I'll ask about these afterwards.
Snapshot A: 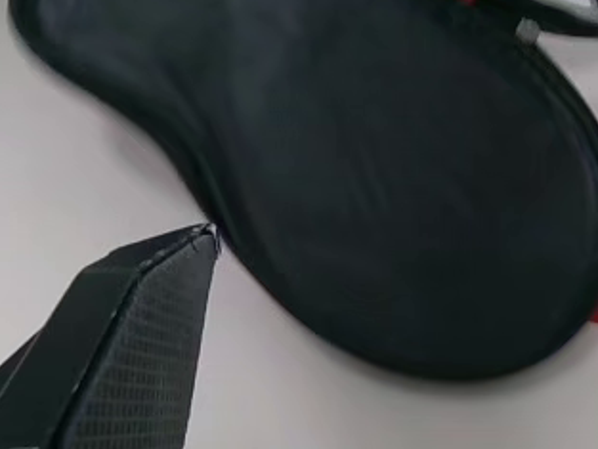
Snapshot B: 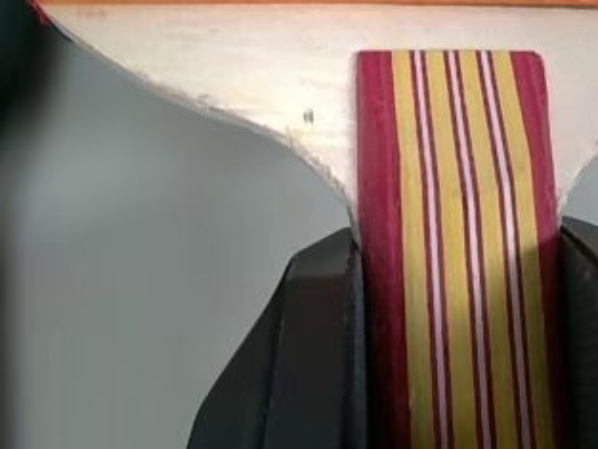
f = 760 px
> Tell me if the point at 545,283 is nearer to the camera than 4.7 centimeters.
no
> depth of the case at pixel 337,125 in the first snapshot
30 centimeters
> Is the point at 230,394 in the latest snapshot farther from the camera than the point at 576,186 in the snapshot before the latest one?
no
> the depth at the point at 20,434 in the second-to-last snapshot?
6 centimeters
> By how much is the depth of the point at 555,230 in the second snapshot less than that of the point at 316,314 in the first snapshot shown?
18 centimeters
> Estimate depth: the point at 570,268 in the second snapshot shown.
8 centimeters
